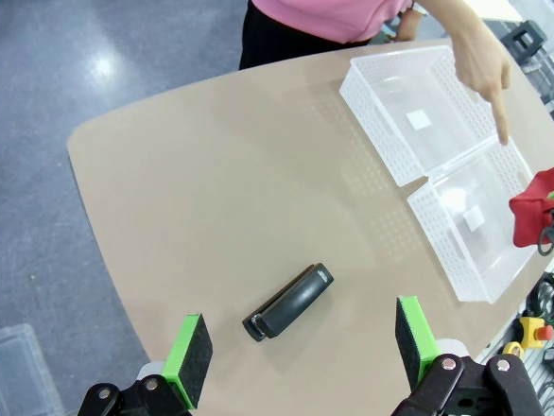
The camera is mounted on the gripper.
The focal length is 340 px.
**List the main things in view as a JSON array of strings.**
["table", "stapler", "white plastic baskets", "person's hand", "red object", "gripper fingers", "floor", "clear plastic bin"]

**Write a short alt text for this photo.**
A person points down toward white plastic baskets on a beige table, with a black stapler lying in front of a two-fingered gripper.

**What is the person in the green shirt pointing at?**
The shirt is pink; they're pointing toward the white baskets.

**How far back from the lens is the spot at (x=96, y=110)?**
138.3 centimeters.

